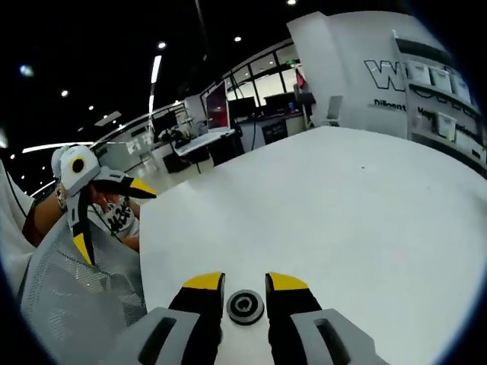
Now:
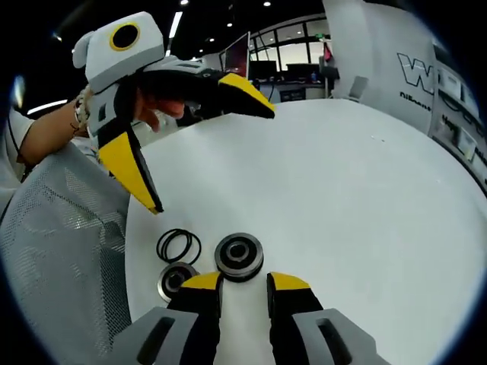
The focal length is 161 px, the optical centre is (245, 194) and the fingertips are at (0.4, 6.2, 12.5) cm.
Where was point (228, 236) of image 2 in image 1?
[236, 293]
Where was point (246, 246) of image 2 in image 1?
[249, 300]
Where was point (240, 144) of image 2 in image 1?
[231, 189]
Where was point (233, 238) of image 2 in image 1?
[240, 294]
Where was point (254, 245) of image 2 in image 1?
[255, 298]
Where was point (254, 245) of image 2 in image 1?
[255, 299]
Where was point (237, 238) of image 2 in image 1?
[242, 294]
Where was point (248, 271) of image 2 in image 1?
[253, 317]
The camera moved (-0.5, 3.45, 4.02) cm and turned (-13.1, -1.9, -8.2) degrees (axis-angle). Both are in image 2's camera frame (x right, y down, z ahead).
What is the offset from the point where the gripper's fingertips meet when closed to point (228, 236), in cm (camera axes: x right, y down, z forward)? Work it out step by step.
In image 1: (236, 293)
Lens distortion: too large to triangulate
Depth by eye ~ 14.3 cm
Right of the camera ~ -1.5 cm
Down from the camera ~ 3.9 cm
From the fingertips = (right, down, depth) - fingertips = (-1.5, 3.9, 14.3) - (0.4, 6.2, 12.5) = (-1.9, -2.3, 1.8) cm
If I closed now, would that point be between the fingertips? no
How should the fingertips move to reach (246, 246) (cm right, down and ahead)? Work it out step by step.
In image 1: (249, 300)
Lens distortion: too large to triangulate
Depth by eye ~ 13.2 cm
Right of the camera ~ 0.1 cm
Down from the camera ~ 4.5 cm
From the fingertips = (right, down, depth) - fingertips = (0.1, 4.5, 13.2) - (0.4, 6.2, 12.5) = (-0.3, -1.7, 0.7) cm
If I closed now, would that point be between the fingertips? maybe
